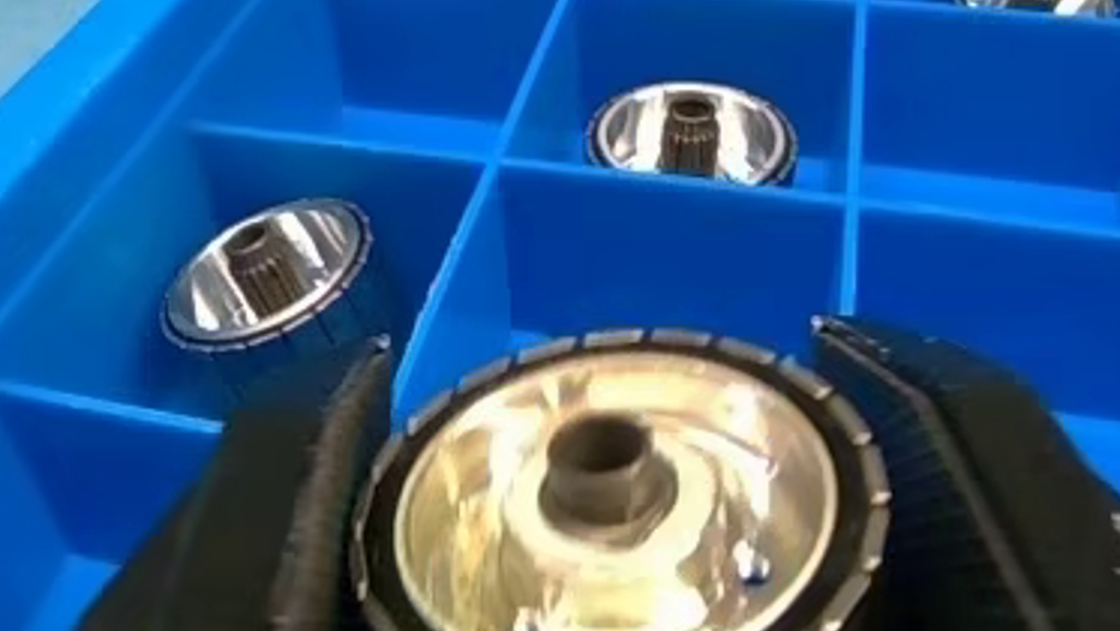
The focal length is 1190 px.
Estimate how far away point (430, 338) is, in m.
0.161
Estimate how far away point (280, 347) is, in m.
0.169
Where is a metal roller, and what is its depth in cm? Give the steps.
Position in the image: (623, 539)
Opposite edges: (367, 621), (881, 621)
Span in the image = 881 - 367 = 514 px
Actual span: about 3.4 cm
Depth = focal length * actual span / span in the image = 1190 * 3.4 / 514 = 7.9 cm
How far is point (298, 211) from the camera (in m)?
0.183
